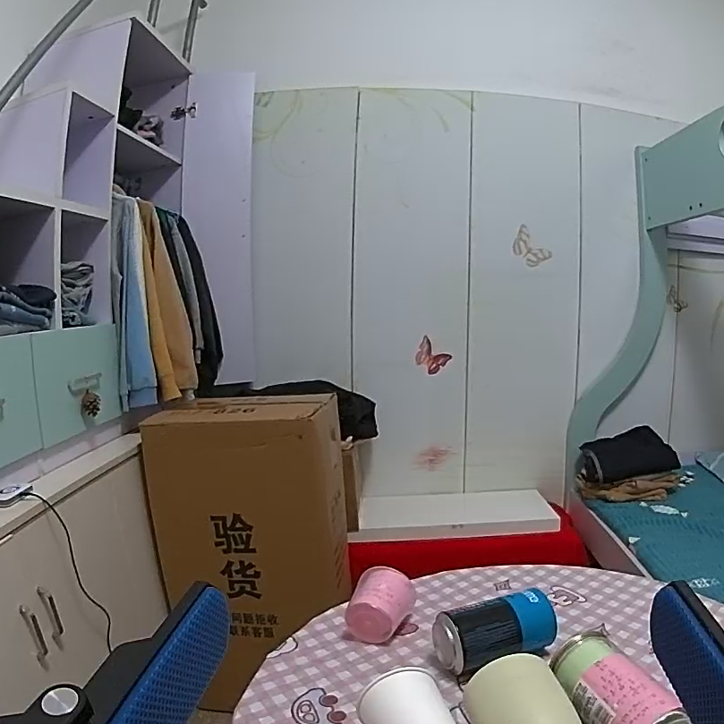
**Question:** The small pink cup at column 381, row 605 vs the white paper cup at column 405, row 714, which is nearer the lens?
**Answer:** the white paper cup

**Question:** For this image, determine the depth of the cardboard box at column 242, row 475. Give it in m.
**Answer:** About 1.183 m.

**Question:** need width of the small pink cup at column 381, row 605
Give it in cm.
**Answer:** Maybe 6.2 cm.

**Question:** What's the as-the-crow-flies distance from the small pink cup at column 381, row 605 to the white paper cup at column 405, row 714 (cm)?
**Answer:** roughly 18.9 cm

